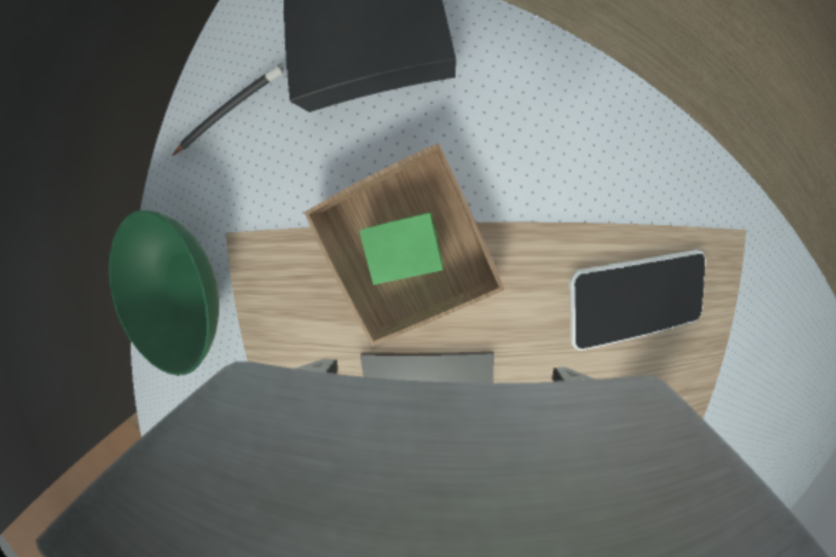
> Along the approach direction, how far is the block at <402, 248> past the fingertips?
4.1 inches forward.
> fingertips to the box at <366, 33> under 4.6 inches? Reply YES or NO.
NO
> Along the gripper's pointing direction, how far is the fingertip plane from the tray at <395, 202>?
The tray: 5.0 inches.
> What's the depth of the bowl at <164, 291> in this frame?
Looks like 9.9 inches.
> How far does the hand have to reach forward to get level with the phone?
4.8 inches in the pointing direction.
